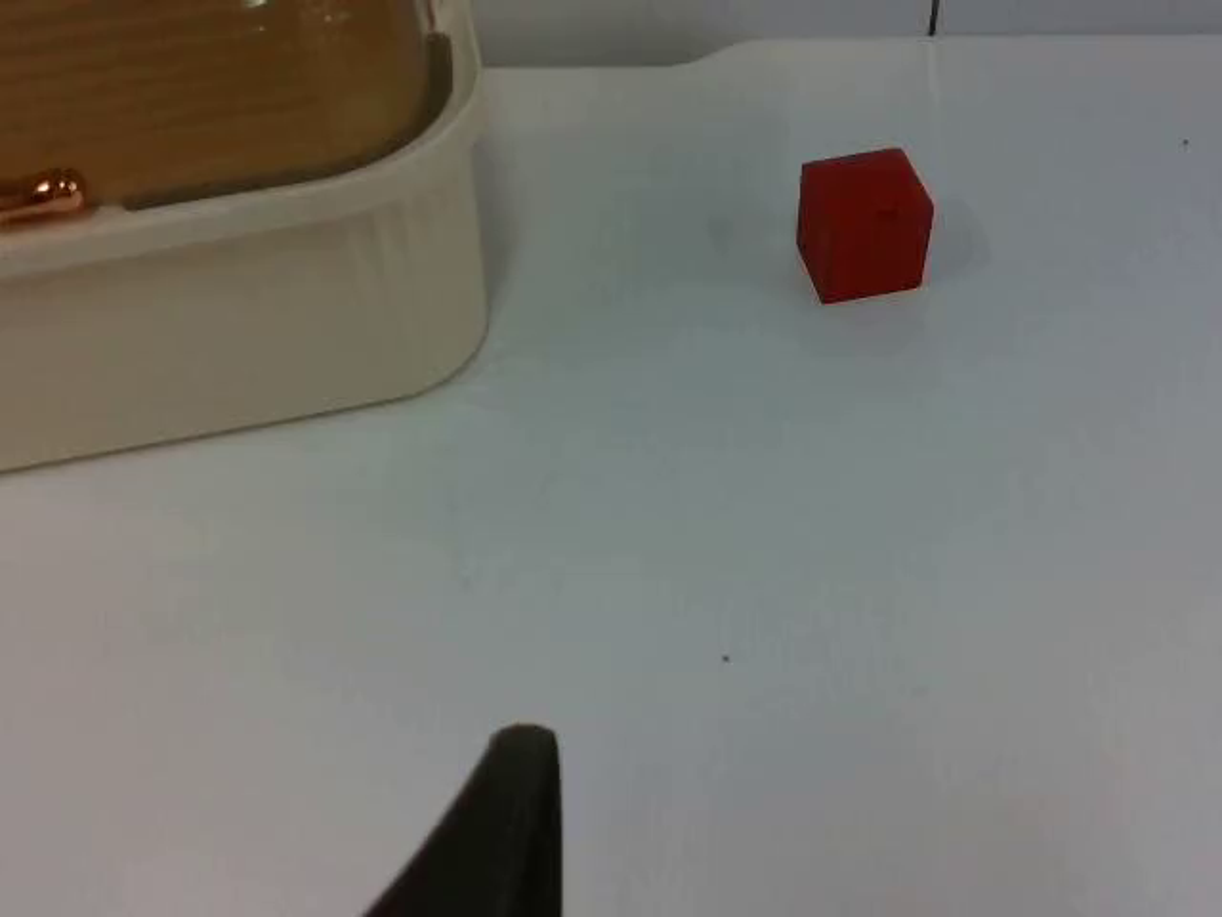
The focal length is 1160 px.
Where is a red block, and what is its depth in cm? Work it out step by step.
Position in the image: (867, 228)
Edges: (852, 155), (877, 295)
Apparent size = √((877 − 852)² + (295 − 155)²) = 142 px
True size ≈ 6.7 cm
Depth = focal length × true size / apparent size = 1160 × 6.7 / 142 = 54.7 cm
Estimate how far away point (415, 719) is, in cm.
43.6
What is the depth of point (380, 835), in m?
0.406
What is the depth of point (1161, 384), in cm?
52.0
